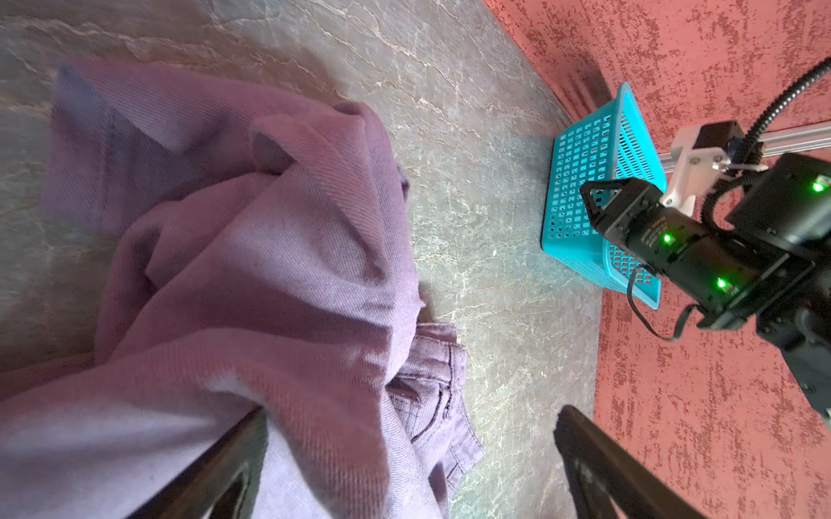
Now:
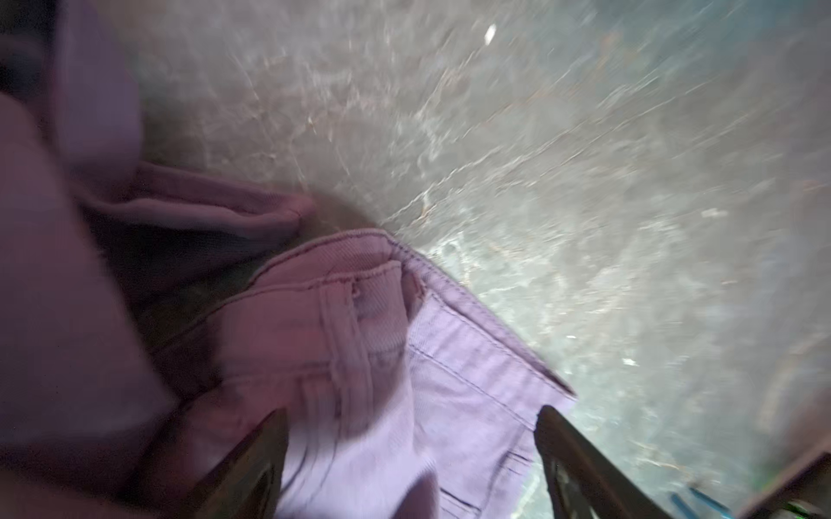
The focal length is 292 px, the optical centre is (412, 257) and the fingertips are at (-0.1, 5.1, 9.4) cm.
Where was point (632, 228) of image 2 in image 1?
[516, 367]
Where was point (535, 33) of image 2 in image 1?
[507, 260]
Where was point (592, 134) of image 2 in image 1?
[514, 314]
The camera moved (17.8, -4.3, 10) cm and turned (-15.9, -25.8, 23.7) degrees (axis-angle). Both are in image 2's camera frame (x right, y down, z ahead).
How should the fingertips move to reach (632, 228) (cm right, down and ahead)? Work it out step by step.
Same point in image 1: (516, 367)
Lens distortion: small
Corrected for the turn = (516, 367) rotated by (15.9, 25.8, -23.7) degrees = (727, 207)
Shift in x = 727 - 632 = 95 px
Pixels from centre = 727 - 412 = 315 px
Depth = (focal length * move right - pixels from centre * move ahead) / shift = (292 * 17.8 - 315 * 10) / 95 = (5197.6 - 3150) / 95 = 2047.6 / 95 = 21.6 cm
Right of the camera = (x - centre x) * depth / focal length = (632 - 412) * 21.6 / 292 = 16.3 cm
Down from the camera = (y - centre y) * depth / focal length = (228 - 257) * 21.6 / 292 = -2.1 cm
From the fingertips = (right, down, depth) - fingertips = (16.3, -2.1, 21.6) - (-0.1, 5.1, 9.4) = (16.4, -7.2, 12.2) cm
Between the fingers? no
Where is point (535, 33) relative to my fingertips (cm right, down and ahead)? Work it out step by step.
Same point in image 1: (507, 260)
Lens distortion: small
Corrected for the turn = (507, 260) rotated by (15.9, 25.8, -23.7) degrees = (671, 76)
Shift in x = 671 - 535 = 136 px
Pixels from centre = 671 - 412 = 259 px
Depth = (focal length * move right - pixels from centre * move ahead) / shift = (292 * 17.8 - 259 * 10) / 136 = (5197.6 - 2590) / 136 = 2607.6 / 136 = 19.2 cm
Right of the camera ≈ 8.1 cm
Down from the camera ≈ -13.8 cm
From the fingertips = (right, down, depth) - fingertips = (8.1, -13.8, 19.2) - (-0.1, 5.1, 9.4) = (8.2, -18.9, 9.8) cm
Between the fingers? no
